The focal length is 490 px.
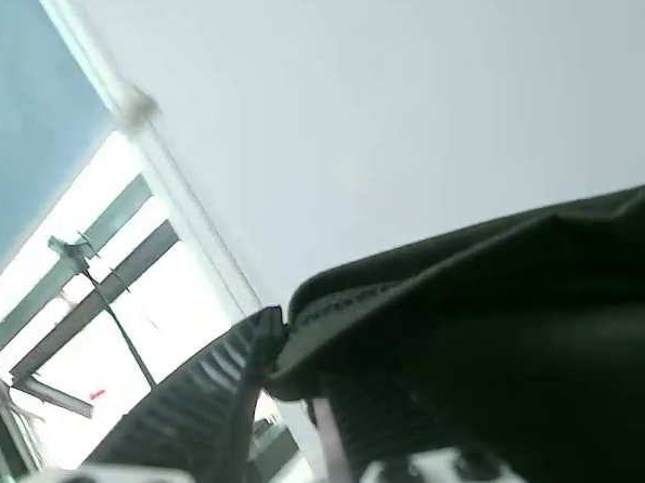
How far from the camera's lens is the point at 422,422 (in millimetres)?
90

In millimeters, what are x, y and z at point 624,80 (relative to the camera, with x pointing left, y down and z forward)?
(-321, -171, 524)

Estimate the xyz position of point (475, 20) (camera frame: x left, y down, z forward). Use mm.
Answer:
(-177, -257, 570)

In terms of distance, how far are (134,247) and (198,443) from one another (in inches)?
144.36

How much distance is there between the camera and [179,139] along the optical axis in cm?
69.0

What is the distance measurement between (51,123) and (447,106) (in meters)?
2.986

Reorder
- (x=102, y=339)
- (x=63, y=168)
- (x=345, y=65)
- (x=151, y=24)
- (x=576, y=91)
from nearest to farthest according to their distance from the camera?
(x=576, y=91) → (x=345, y=65) → (x=151, y=24) → (x=63, y=168) → (x=102, y=339)

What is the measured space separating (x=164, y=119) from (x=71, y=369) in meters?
3.527

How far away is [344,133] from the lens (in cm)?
62.1

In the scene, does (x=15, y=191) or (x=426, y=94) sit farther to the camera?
(x=15, y=191)

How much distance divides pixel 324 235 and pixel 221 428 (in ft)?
1.779

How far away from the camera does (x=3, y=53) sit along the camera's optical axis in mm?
2507

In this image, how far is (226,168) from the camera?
2.199 ft

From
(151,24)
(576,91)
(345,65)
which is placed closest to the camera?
(576,91)

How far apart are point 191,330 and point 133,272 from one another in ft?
2.091

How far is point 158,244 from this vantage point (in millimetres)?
3449

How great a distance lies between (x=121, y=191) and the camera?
3.483 metres

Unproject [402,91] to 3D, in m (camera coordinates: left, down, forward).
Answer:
(-0.098, -0.183, 0.598)

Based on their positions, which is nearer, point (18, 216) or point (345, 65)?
point (345, 65)

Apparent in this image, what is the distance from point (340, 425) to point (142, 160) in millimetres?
668

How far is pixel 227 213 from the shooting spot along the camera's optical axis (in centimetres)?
67.0

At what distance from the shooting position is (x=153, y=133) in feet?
2.262

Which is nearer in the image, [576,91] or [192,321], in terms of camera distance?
[576,91]
